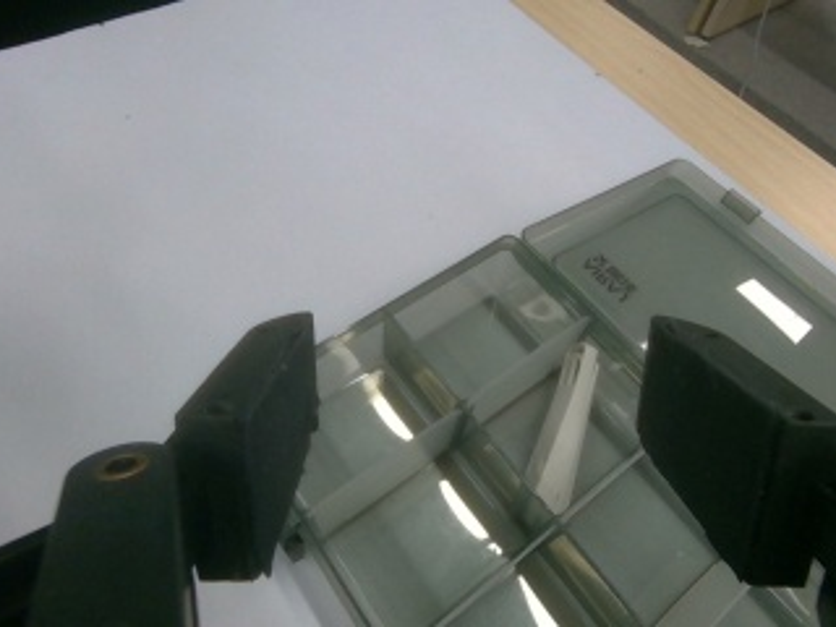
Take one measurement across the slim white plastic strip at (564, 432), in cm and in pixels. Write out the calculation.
Real size ~ 1.6 cm
Opposite edges: (540, 428), (584, 437)
Size in pixels = sqrt((584 - 540)**2 + (437 - 428)**2) = 45 px
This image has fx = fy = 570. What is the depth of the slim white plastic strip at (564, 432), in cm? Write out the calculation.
Depth = focal length * real size / size in pixels = 570 * 1.6 / 45 = 20.3 cm
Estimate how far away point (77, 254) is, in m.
0.264
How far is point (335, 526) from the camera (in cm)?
20.3
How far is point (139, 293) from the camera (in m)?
0.255
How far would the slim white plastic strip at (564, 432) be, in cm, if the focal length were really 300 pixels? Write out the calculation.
Depth = focal length * real size / size in pixels = 300 * 1.6 / 45 = 10.7 cm
